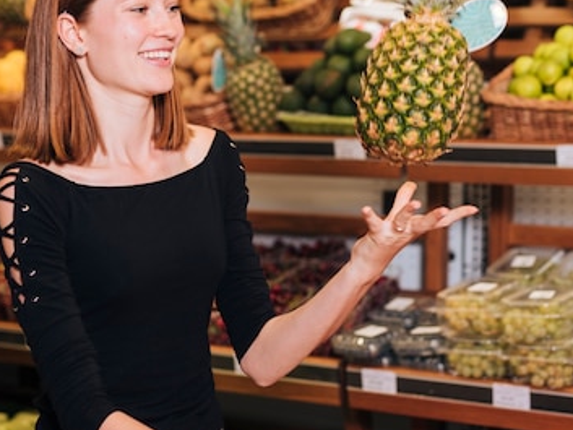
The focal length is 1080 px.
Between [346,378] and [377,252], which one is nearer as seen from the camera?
[377,252]

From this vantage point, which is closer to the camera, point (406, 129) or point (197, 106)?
point (406, 129)

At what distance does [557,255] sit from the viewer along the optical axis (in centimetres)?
316

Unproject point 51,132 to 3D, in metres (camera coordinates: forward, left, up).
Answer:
(1.92, 0.42, 0.15)

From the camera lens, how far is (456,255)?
3.51 meters

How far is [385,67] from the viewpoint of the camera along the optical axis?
1758 mm

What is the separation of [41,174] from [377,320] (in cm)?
139

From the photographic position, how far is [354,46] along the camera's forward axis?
3076mm

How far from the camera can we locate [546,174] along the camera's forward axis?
2.63 metres

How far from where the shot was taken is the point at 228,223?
6.92 feet

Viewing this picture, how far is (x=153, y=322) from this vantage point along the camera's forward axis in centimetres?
194

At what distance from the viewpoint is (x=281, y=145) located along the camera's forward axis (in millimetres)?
3003

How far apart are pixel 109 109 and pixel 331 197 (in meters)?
1.87

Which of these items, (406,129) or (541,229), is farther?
(541,229)

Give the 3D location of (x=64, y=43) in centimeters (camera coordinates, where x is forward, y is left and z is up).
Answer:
(192, 40, 31)

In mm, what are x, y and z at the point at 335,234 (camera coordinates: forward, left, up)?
(3760, -169, -67)

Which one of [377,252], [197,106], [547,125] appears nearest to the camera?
[377,252]

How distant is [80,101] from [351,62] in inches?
49.8

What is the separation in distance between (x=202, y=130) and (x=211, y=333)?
1130 millimetres

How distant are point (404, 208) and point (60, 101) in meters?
0.67

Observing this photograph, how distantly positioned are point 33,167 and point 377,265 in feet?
2.03

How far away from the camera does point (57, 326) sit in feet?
5.74

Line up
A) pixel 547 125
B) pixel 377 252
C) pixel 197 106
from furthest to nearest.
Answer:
pixel 197 106
pixel 547 125
pixel 377 252
